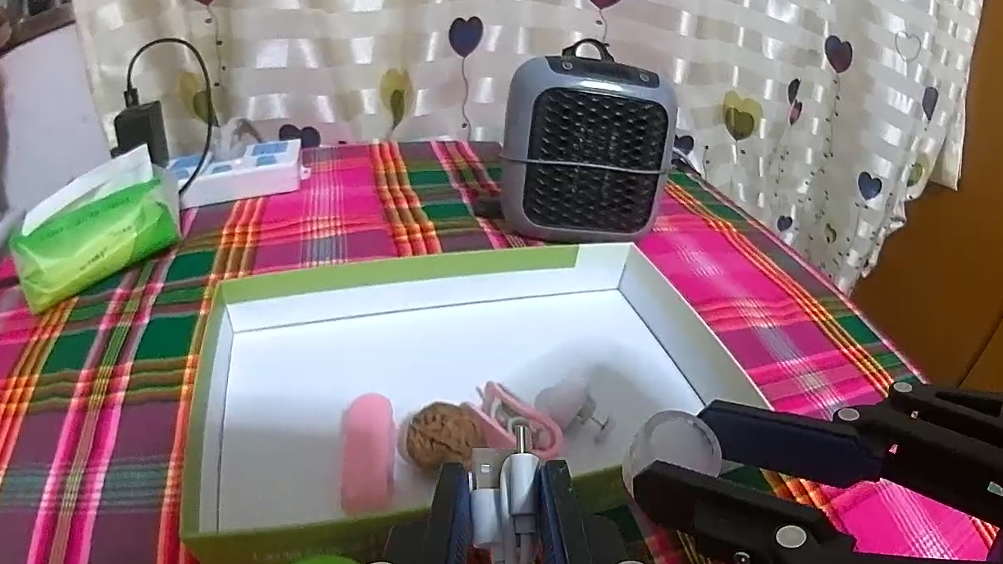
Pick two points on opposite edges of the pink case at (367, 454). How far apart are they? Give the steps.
Real span: about 2.0 cm
Endpoints: (341, 454), (395, 455)
Apparent span = sqrt((395 - 341)^2 + (455 - 454)^2) = 54 px
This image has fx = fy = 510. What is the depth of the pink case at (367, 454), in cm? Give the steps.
Depth = focal length * real span / apparent span = 510 * 2.0 / 54 = 18.9 cm
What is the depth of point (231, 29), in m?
0.371
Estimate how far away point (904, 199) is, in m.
0.686
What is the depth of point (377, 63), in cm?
45.4
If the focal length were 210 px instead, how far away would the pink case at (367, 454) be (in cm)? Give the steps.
Depth = focal length * real span / apparent span = 210 * 2.0 / 54 = 7.8 cm
